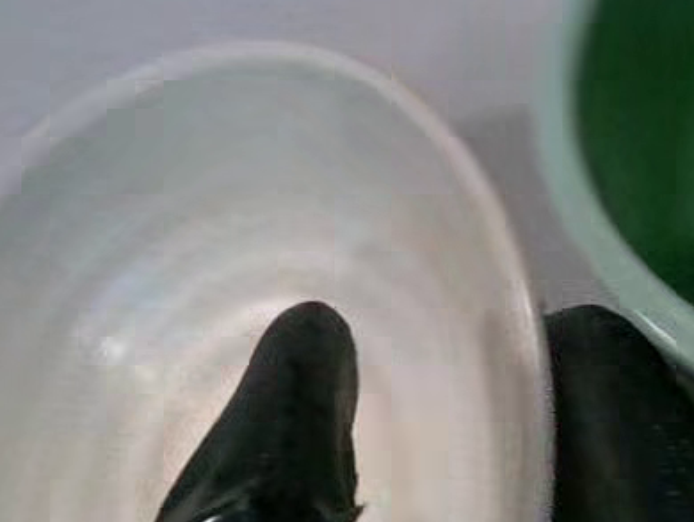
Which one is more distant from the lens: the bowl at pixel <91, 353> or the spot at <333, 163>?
bowl at pixel <91, 353>
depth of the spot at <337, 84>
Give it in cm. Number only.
12.5
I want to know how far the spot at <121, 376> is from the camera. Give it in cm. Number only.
17.4
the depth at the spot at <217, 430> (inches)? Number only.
3.0
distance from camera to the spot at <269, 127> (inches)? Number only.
5.8
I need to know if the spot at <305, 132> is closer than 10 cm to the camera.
No
